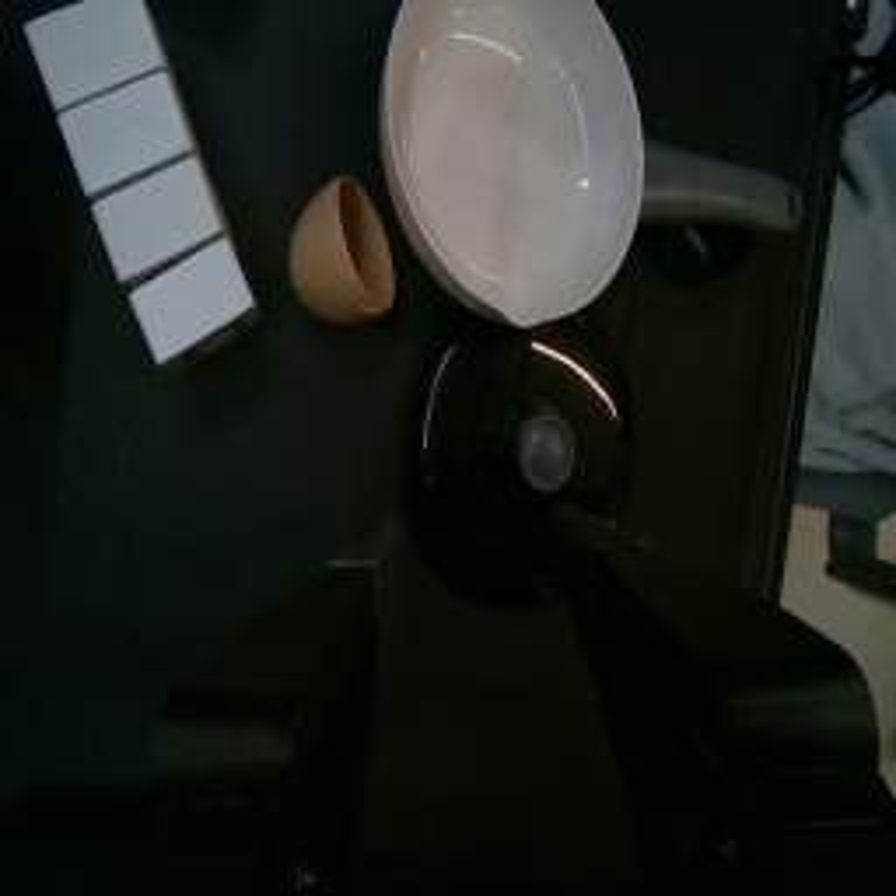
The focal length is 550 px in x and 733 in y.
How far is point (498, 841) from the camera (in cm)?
27.0
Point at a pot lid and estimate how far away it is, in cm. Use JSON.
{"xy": [530, 453], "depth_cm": 22.4}
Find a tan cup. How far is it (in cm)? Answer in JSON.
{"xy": [334, 250], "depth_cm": 18.6}
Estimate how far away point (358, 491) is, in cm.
23.8
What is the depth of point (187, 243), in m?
0.174
